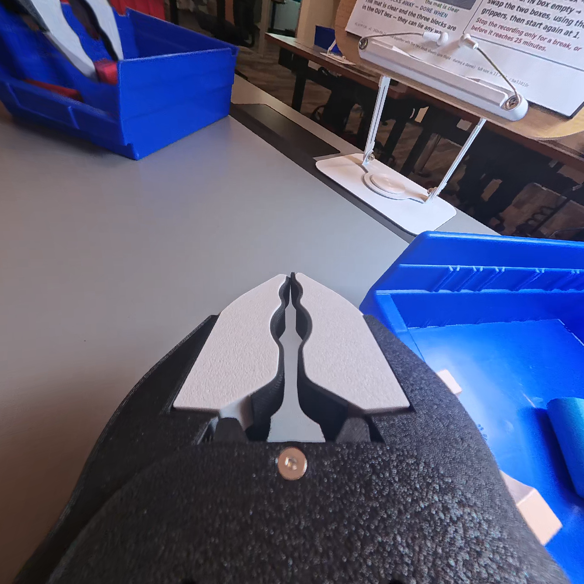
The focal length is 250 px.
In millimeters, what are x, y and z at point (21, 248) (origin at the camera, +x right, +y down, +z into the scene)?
(-226, -36, 204)

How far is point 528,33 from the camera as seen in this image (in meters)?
0.236

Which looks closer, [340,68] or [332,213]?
[332,213]

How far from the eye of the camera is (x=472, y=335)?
0.819 ft

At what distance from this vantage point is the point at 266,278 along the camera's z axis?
0.794ft

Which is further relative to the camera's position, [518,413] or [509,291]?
[509,291]

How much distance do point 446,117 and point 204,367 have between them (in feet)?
5.918

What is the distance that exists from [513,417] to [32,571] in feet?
0.926

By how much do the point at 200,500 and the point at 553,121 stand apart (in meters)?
0.396

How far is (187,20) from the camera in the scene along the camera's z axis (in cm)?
413.5

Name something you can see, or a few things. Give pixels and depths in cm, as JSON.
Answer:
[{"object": "grey table", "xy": [158, 236], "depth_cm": 24.7}, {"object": "teal cylinder", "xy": [568, 442], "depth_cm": 17.9}, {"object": "white document stand", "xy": [388, 189], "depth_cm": 40.5}, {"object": "red block", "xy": [106, 71], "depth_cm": 29.7}]

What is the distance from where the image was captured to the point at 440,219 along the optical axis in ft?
1.292

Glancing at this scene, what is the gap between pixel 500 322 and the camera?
270 millimetres

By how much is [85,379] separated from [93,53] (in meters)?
0.496

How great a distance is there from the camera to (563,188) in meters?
1.071

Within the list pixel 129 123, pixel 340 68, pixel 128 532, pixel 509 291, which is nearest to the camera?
pixel 128 532

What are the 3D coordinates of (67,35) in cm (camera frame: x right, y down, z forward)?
(-24.3, -27.7, 26.5)

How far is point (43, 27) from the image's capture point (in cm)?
24.9
